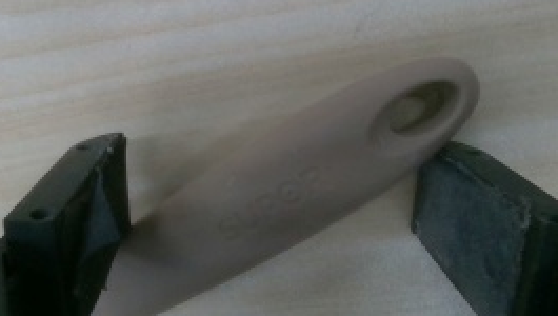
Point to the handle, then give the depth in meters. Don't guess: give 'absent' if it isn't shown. <289, 184>, 0.11 m
